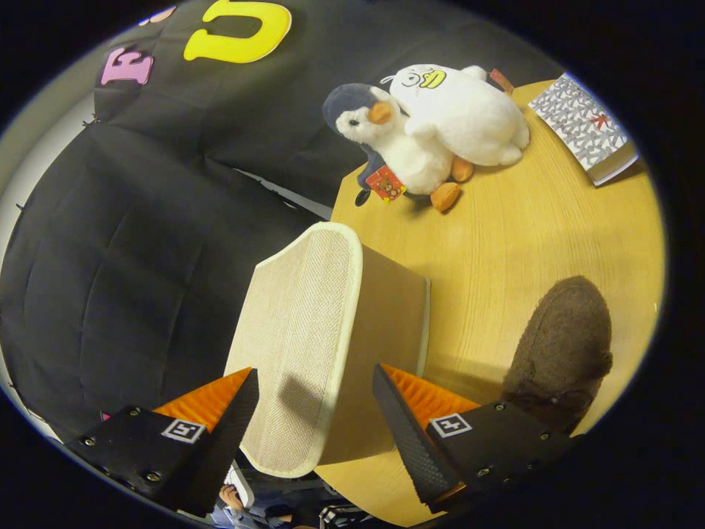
(1) Need depth of the plush penguin at [400, 143] from the camera. Tell me briefly.
Solution: About 0.265 m.
(2) Need depth of the white plush duck at [466, 117] from the camera. Tell me briefly.
Solution: About 0.196 m.
(3) Need depth of the spot at pixel [413, 409] from the camera. Tell me briefly.
Solution: About 0.089 m.
(4) Need depth of the spot at pixel [155, 128] from the camera. Tell me briefly.
Solution: About 0.588 m.
(5) Need depth of the spot at pixel [393, 162] from the camera. Tell me briefly.
Solution: About 0.289 m.
(6) Need depth of the spot at pixel [462, 330] from the camera. Tell me briefly.
Solution: About 0.233 m.
(7) Please tell me the depth of the spot at pixel [252, 195] as seen from the camera. Answer in a sentence.
Solution: The spot at pixel [252, 195] sits about 0.890 m away.
